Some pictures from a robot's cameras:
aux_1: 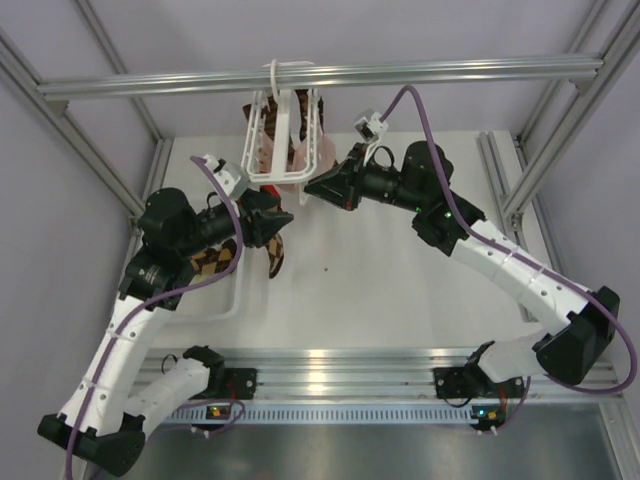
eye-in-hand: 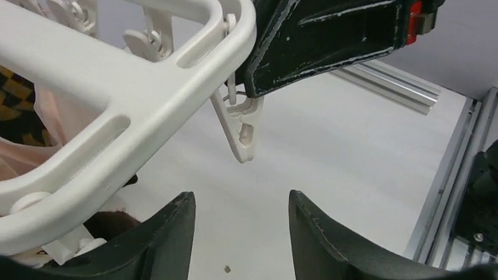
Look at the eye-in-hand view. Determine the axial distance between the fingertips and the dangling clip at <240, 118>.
Projected onto the approach axis, the distance from the fingertips to the dangling clip at <240, 118> comes to 3.3 centimetres.
